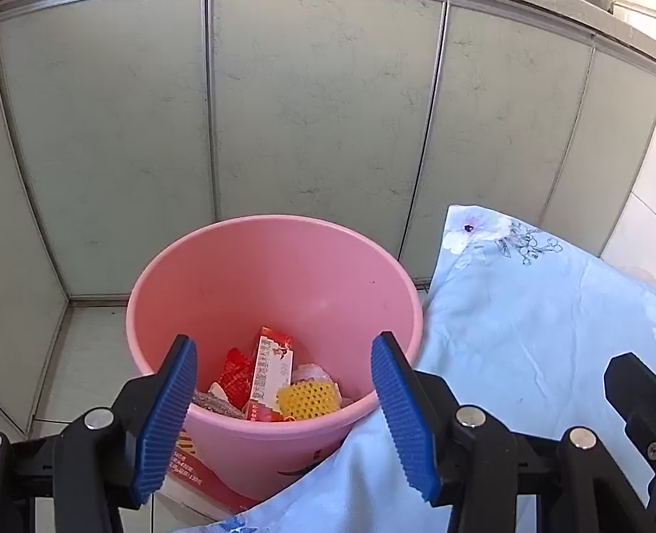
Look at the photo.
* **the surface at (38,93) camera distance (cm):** 49.0
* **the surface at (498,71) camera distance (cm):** 64.4
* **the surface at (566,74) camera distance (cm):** 66.5
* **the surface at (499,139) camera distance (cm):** 74.5
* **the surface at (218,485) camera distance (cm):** 38.1
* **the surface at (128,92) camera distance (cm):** 54.0
